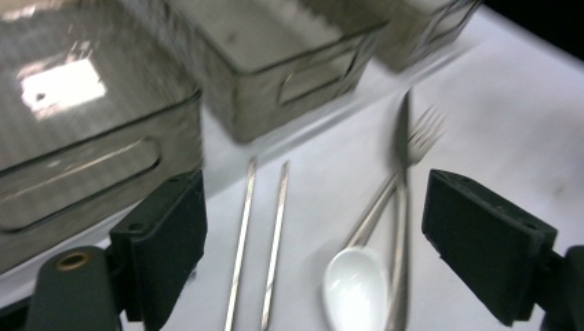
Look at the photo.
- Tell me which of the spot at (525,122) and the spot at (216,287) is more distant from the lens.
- the spot at (525,122)
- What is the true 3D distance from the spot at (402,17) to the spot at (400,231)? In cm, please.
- 21.2 cm
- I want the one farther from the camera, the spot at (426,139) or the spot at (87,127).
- the spot at (426,139)
